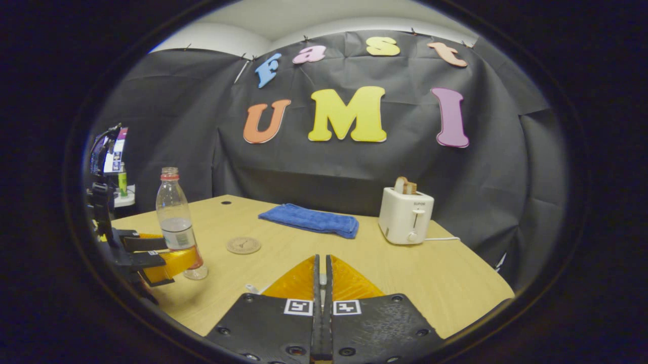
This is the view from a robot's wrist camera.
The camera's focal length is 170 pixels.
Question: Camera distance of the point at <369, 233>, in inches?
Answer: Maybe 20.2 inches.

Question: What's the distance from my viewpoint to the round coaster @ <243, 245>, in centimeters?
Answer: 35.1 centimeters, roughly.

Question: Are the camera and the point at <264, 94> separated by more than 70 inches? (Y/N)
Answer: N

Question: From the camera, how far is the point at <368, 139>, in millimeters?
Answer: About 632 millimeters.

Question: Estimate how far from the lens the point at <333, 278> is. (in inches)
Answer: Close to 3.9 inches.

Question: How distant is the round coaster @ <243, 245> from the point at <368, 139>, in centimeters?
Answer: I get 62.3 centimeters.

